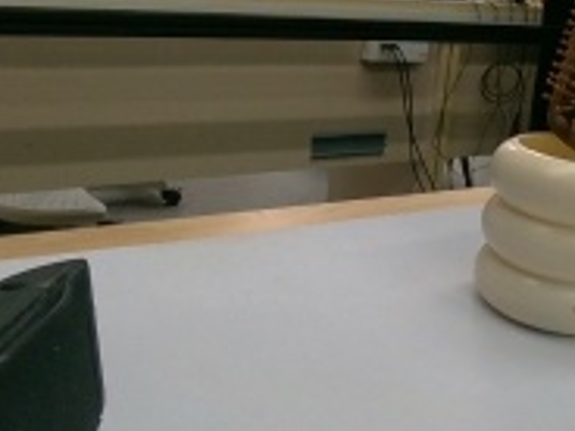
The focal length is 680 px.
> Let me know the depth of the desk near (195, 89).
That's 152.6 cm.
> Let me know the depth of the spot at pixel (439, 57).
That's 170.9 cm.
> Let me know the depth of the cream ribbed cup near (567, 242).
That's 35.2 cm.
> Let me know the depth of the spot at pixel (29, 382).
That's 7.5 cm.
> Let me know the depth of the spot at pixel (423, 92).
That's 172.8 cm.
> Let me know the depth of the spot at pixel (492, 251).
That's 39.4 cm.
